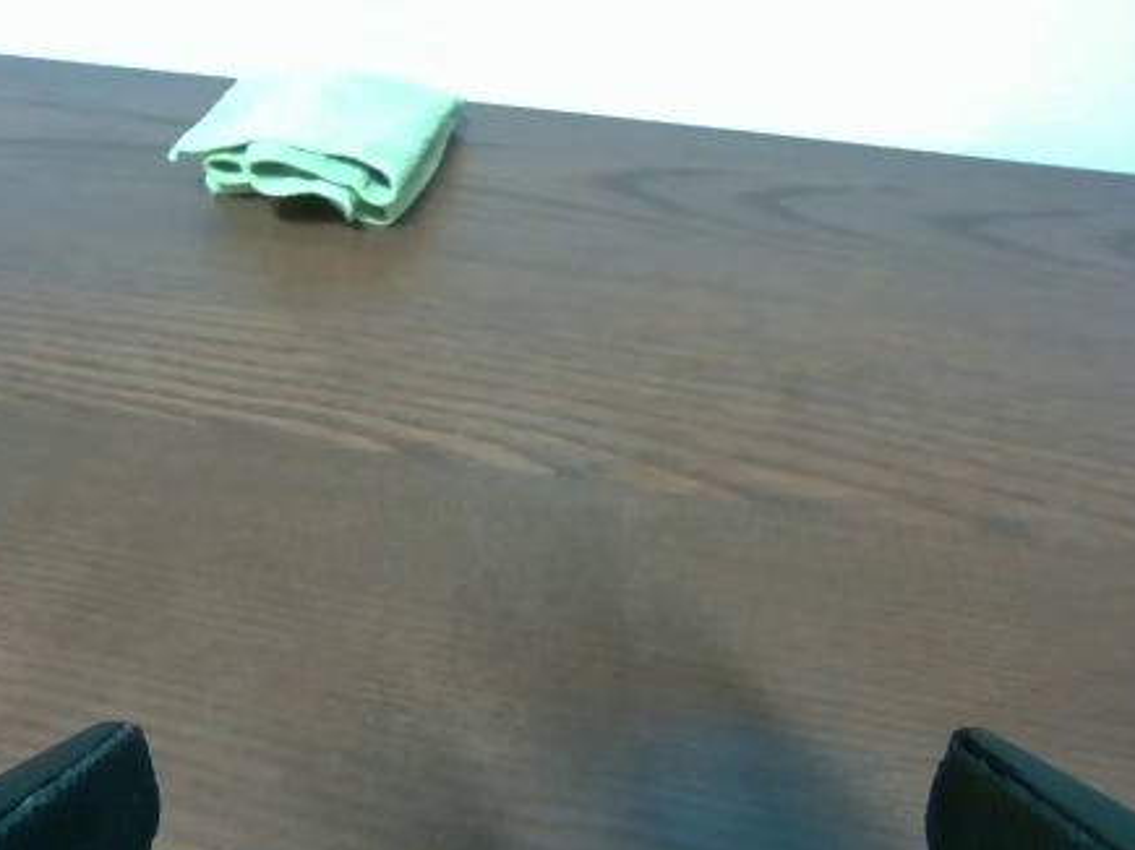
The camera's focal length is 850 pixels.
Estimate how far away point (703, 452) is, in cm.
33.7
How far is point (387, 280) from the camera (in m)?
0.416
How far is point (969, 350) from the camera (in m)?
0.397
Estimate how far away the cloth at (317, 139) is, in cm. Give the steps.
Actual size ≈ 12.8 cm
Endpoints: (207, 117), (437, 163)
Apparent size = sqrt((437 - 207)^2 + (163 - 117)^2) = 235 px
Depth = focal length * actual size / apparent size = 850 * 12.8 / 235 = 46.3 cm
